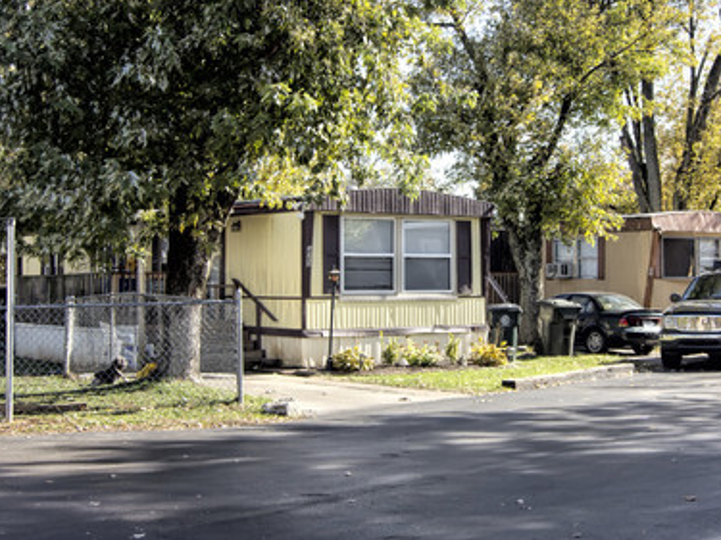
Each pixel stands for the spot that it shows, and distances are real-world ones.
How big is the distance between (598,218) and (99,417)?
1217cm

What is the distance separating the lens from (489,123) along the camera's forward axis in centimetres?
1952

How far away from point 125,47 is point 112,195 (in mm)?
2308

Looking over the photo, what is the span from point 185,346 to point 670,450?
24.2 ft

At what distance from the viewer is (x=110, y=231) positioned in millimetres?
11622

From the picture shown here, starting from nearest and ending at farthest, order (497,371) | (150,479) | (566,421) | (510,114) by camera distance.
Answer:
(150,479) → (566,421) → (497,371) → (510,114)

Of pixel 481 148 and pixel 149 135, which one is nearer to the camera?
pixel 149 135

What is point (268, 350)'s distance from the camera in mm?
17108

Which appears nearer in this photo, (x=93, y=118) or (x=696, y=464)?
(x=696, y=464)

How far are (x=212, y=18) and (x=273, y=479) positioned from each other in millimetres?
6085

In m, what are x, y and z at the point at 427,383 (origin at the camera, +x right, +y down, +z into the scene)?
(1.12, 1.87, 14.82)

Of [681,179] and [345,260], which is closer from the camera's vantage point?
[345,260]

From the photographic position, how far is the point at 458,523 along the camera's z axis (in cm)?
613

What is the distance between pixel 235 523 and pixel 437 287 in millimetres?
12100

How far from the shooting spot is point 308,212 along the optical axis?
16.3 metres

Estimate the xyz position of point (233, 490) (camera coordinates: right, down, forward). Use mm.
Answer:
(-1008, 1770, 7327)

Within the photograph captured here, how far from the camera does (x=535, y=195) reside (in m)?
19.7

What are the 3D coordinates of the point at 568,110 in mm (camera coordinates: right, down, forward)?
(4770, -3669, 20309)

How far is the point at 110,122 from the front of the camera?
38.6 ft

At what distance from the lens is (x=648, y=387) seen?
14369 millimetres

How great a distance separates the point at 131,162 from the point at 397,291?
690 cm

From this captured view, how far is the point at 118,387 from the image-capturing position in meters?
13.4

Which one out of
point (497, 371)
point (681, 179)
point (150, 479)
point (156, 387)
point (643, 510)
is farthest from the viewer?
point (681, 179)
